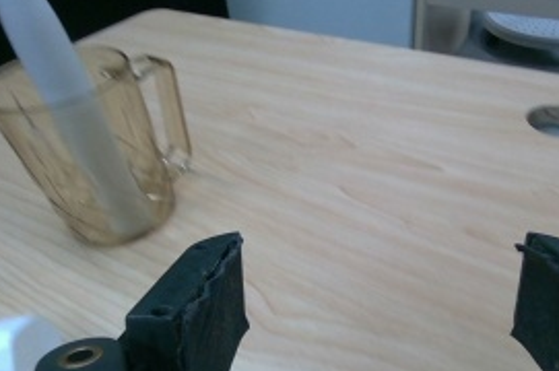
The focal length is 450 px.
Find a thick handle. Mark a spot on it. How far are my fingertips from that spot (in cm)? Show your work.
Where the fingertips would meet: pixel (377, 258), depth ≈ 11.2 cm
Thick handle: pixel (149, 66), depth ≈ 28.0 cm
Forward = object depth − fingertip depth = 28.0 − 11.2 = 16.8 cm
Right of the fingertips ≈ -12.9 cm
Down from the fingertips ≈ -11.1 cm
Distance = √(forward² + right² + down²) = √(16.8² + (-12.9)² + (-11.1)²) = 23.9 cm
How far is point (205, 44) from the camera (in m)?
0.519
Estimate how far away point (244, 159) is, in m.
0.348
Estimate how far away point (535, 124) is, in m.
0.361
